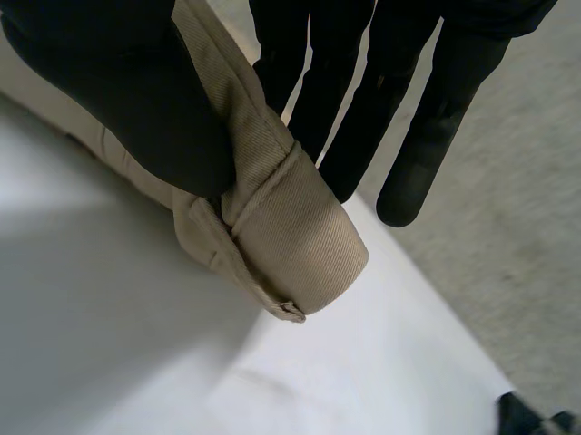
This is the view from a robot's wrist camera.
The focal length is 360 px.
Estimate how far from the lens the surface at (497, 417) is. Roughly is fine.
39 cm

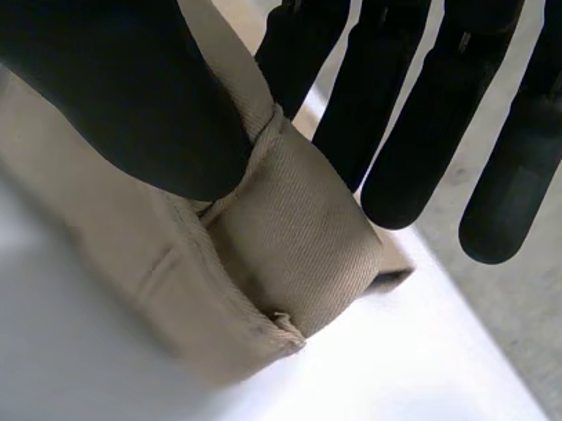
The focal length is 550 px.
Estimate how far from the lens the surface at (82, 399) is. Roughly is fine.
17 cm

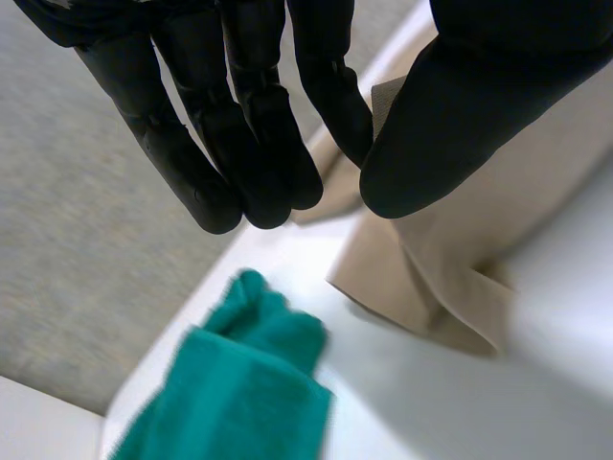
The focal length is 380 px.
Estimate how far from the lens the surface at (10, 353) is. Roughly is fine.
55 cm

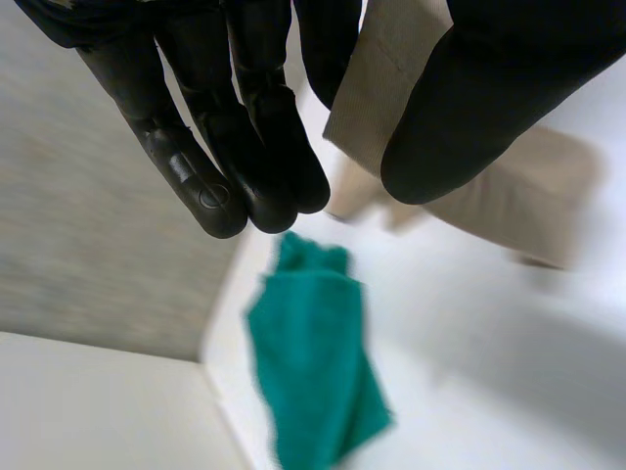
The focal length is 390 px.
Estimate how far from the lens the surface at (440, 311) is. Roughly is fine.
37 cm

